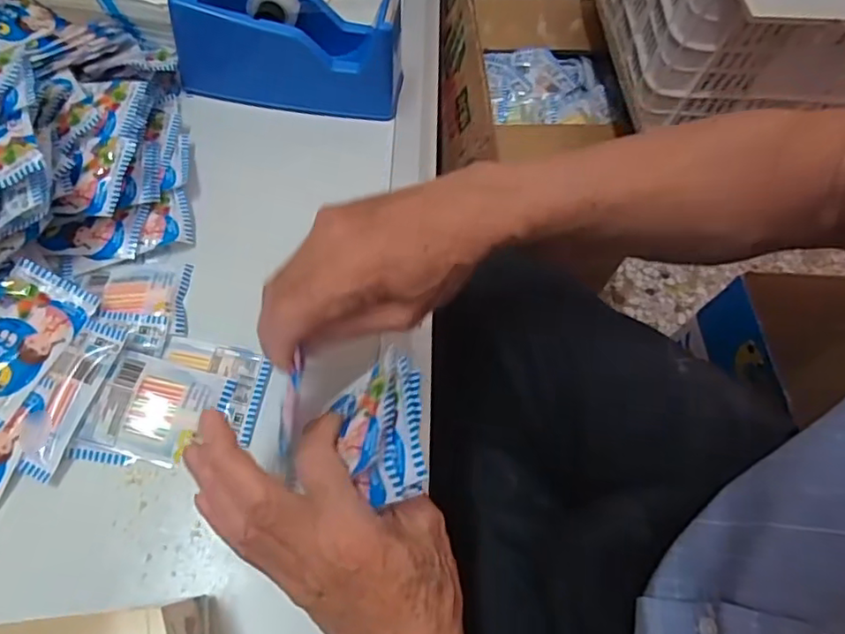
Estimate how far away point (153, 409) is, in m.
0.377
